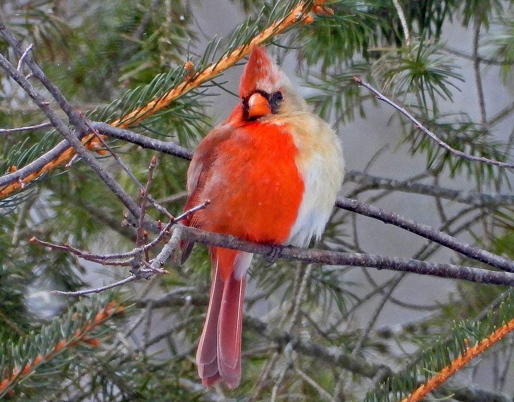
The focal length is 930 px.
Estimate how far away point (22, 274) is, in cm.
60.9
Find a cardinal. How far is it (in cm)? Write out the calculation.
Position in the image: (258, 198)
Edge pixels: (210, 385), (287, 79)
Span in pixels = √((287 − 210)² + (385 − 79)²) = 316 px
Actual span ≈ 20.0 cm
Depth = focal length × actual span / span in pixels = 930 × 20.0 / 316 = 58.9 cm
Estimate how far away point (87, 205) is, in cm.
66.4
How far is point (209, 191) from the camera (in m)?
0.586
